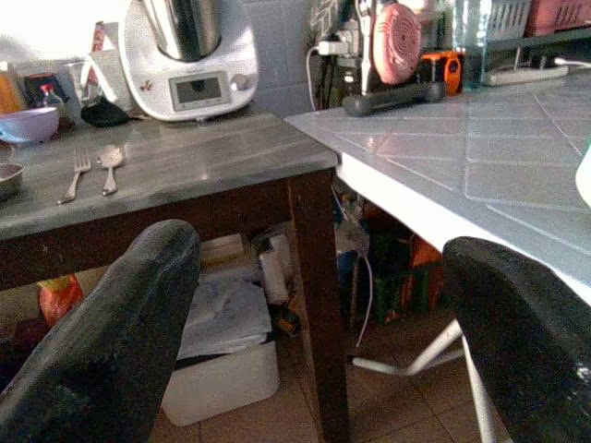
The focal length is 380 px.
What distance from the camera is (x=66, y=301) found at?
1.01m

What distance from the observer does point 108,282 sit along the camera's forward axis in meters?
0.07

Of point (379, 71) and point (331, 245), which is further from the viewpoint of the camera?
point (379, 71)

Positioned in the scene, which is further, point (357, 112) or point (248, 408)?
point (248, 408)

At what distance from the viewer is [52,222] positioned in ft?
1.42

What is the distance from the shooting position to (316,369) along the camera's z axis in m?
0.70

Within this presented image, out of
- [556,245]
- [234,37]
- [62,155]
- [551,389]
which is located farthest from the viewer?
[234,37]

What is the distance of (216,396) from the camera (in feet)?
3.21

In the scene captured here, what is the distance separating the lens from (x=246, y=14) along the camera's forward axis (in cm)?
85.4

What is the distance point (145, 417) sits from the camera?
0.07 m

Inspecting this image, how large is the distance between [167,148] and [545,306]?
664mm

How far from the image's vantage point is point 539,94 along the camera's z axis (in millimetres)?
700

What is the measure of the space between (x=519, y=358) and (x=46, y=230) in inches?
19.69

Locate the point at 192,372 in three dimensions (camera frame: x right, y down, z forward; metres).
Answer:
(-0.264, 0.371, 0.909)

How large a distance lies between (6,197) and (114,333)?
549 mm

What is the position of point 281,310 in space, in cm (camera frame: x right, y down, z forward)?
(-5.6, 26.2, 108.6)

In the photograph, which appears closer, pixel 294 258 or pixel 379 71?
pixel 294 258

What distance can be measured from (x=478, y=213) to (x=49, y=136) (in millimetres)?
920

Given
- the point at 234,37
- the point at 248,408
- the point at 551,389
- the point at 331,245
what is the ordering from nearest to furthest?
1. the point at 551,389
2. the point at 331,245
3. the point at 234,37
4. the point at 248,408

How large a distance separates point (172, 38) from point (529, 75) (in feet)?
2.57

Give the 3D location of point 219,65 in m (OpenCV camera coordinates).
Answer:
(-0.178, -0.339, 0.818)

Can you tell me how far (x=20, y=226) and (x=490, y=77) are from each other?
2.968 ft

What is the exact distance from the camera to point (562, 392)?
6.2 centimetres
